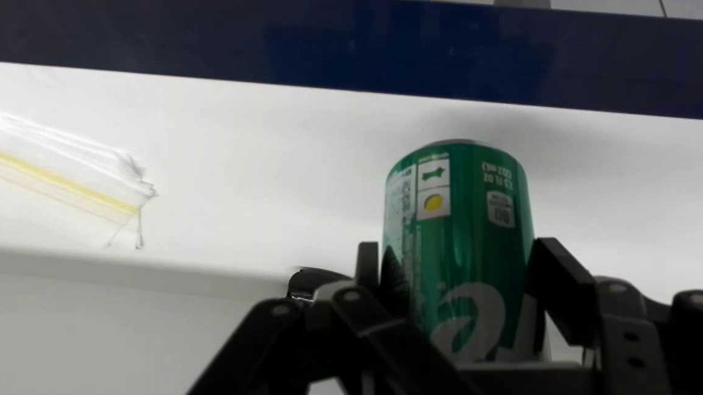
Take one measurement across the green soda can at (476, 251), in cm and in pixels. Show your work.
Physical size ≈ 4.5 cm
Opposite edges: (392, 251), (530, 251)
Size in pixels = 530 - 392 = 138 px
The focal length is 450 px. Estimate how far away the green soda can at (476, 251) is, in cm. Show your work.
Depth = focal length · physical size / size in pixels = 450 · 4.5 / 138 = 14.7 cm
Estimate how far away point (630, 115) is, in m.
0.20
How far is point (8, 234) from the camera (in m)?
0.41
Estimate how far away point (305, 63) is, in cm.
22.1
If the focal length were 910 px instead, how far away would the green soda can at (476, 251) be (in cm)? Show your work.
Depth = focal length · physical size / size in pixels = 910 · 4.5 / 138 = 29.7 cm
